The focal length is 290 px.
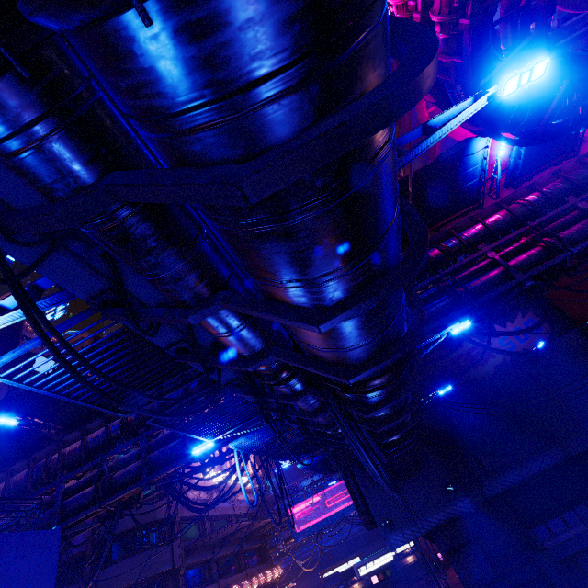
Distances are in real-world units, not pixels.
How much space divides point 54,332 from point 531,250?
18300 millimetres

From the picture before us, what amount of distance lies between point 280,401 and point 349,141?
541 cm

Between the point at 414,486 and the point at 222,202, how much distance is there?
23884 mm

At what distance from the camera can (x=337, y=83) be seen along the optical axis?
1.46m

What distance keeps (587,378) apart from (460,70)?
22337 millimetres

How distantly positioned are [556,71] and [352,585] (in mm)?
68776

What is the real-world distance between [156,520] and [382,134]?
28.6 meters

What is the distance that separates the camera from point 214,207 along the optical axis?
78.9 inches

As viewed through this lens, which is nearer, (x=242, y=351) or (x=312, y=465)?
(x=242, y=351)

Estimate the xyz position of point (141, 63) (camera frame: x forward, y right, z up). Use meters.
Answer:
(1.29, -0.67, 1.01)

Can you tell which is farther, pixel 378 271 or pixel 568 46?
pixel 568 46

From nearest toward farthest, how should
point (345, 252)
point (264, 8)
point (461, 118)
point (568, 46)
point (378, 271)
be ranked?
point (264, 8) < point (345, 252) < point (378, 271) < point (461, 118) < point (568, 46)

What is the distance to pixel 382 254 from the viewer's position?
2594 millimetres

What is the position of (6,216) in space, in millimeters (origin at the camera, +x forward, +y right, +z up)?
(2309, -2254, 610)

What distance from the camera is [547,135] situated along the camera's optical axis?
11.2 m

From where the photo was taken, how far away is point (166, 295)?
3.20 metres

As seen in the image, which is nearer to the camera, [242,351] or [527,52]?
[242,351]

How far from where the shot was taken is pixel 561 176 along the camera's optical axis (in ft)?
52.0

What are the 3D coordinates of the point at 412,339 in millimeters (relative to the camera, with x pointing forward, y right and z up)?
(3809, 1529, -589)

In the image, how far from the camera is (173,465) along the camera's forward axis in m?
13.9

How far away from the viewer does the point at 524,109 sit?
1043cm

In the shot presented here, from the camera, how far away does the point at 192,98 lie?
1373 millimetres

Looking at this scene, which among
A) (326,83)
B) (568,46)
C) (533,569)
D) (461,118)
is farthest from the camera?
(533,569)
